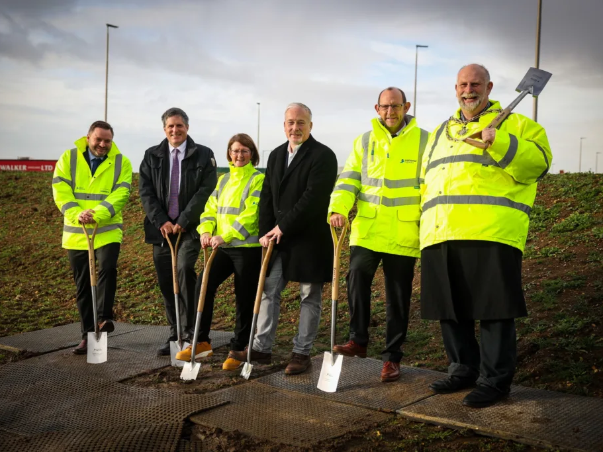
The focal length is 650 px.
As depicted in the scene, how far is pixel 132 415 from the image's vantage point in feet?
13.7

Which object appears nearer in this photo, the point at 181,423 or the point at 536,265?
the point at 181,423

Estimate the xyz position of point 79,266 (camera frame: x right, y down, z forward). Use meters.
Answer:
(-2.07, 0.38, 6.00)

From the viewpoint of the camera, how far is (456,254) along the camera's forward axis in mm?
4169

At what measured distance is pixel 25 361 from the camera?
5.58 meters

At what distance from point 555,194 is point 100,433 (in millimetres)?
8830

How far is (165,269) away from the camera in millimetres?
5895

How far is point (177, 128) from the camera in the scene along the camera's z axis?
5.84 m

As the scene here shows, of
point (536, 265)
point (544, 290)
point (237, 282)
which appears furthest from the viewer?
point (536, 265)

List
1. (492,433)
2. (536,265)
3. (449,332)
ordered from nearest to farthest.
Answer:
1. (492,433)
2. (449,332)
3. (536,265)

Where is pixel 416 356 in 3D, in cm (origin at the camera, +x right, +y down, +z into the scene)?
(99, 113, 561)

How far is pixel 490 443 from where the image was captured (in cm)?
353

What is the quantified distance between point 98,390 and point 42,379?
619mm

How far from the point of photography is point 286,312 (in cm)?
792

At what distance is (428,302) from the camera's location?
4.30m

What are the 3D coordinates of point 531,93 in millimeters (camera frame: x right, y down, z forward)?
(1492, -858, 4207)

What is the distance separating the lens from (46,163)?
1161 inches

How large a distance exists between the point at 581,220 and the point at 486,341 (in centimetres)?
577

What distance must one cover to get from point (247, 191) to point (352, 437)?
235cm

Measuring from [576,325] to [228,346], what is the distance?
10.1 ft

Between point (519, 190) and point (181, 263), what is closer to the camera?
point (519, 190)

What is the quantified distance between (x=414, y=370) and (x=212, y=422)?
5.55 ft
